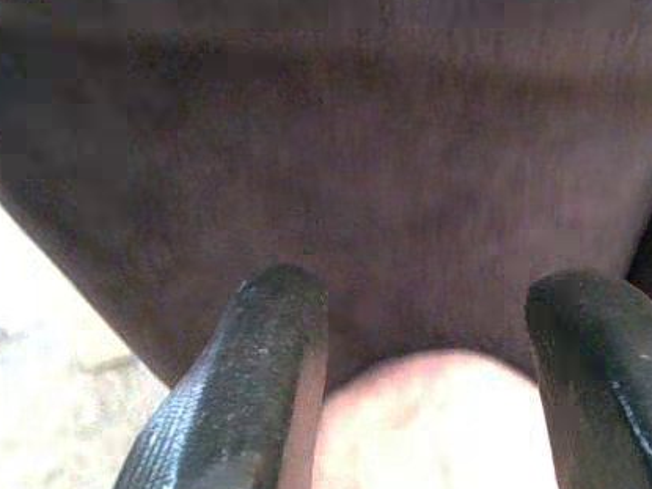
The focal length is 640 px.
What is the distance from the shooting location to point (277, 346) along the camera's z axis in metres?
0.070

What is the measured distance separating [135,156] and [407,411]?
135mm

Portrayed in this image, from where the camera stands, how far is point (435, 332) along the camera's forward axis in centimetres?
25.4

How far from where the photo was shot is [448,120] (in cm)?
17.9

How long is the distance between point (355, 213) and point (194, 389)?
143 millimetres

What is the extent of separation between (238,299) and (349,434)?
0.575 ft

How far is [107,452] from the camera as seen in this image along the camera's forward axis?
22.72 inches

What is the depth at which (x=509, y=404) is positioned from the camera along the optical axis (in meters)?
0.245

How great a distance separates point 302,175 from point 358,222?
2.7cm

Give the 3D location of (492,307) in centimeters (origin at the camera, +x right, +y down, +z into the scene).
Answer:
(6.5, 2.4, 24.4)

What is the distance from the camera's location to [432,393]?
0.802ft

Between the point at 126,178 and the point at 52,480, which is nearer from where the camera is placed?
the point at 126,178

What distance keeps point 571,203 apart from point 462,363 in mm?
81

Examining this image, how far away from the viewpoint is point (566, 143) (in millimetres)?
188

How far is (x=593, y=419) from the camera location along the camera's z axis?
6.9cm

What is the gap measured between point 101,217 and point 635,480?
0.181 meters

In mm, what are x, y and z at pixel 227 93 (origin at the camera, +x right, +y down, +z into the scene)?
(-26, -40, 172)

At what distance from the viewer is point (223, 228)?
20.8 centimetres

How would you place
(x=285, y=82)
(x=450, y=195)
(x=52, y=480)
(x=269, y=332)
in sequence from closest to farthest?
(x=269, y=332)
(x=285, y=82)
(x=450, y=195)
(x=52, y=480)

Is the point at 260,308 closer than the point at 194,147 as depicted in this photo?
Yes

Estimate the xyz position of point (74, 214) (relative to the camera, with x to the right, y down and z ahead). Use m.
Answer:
(-0.078, -0.009, 0.204)

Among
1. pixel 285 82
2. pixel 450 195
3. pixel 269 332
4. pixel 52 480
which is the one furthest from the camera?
pixel 52 480

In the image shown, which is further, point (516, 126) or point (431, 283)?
point (431, 283)
